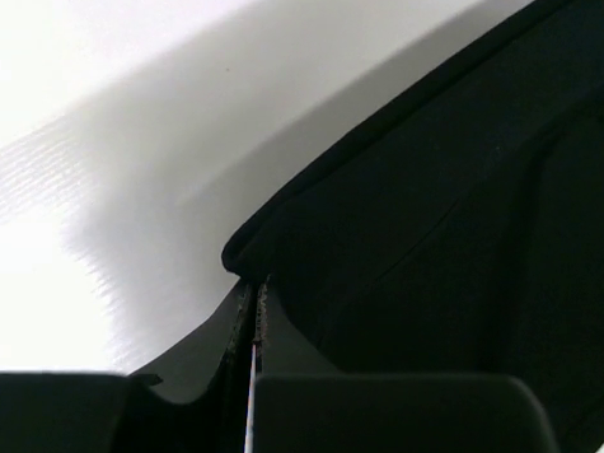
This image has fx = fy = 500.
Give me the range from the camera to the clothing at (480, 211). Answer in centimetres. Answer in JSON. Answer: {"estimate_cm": 29.8}
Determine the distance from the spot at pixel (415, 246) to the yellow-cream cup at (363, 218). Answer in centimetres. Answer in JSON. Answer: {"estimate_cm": null}
